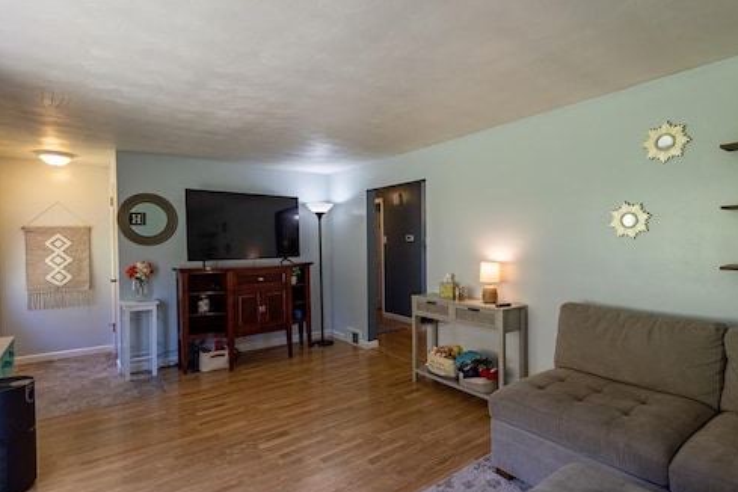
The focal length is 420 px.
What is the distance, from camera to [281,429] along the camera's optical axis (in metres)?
3.06

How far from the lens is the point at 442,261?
4.09 m

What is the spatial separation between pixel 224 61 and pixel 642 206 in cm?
264

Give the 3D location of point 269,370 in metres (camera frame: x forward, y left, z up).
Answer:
(4.45, 1.04, -1.31)

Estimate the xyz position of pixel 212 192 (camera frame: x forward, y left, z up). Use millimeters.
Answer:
(4819, 1772, 608)

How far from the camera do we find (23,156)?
4689 millimetres

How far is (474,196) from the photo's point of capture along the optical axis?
3.75 metres

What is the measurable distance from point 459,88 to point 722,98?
1452 millimetres

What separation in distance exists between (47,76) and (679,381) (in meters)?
3.87

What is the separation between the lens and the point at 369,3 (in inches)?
66.2

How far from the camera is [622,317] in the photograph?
256cm

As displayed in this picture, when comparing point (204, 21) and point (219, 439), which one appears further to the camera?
point (219, 439)

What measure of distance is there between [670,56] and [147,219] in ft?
15.6

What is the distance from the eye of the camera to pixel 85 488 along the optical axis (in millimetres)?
2391

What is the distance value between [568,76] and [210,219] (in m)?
3.87

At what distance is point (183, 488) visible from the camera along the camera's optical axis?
237cm

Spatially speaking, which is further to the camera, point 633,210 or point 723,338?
point 633,210

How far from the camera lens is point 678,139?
2444 mm

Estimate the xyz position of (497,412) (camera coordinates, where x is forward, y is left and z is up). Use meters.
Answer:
(2.39, -0.74, -0.96)

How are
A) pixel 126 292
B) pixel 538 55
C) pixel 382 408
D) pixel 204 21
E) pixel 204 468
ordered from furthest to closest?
pixel 126 292 > pixel 382 408 > pixel 204 468 > pixel 538 55 > pixel 204 21

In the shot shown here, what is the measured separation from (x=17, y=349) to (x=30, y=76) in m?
3.82

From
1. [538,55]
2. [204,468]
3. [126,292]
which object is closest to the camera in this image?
[538,55]

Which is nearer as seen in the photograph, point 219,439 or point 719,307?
point 719,307
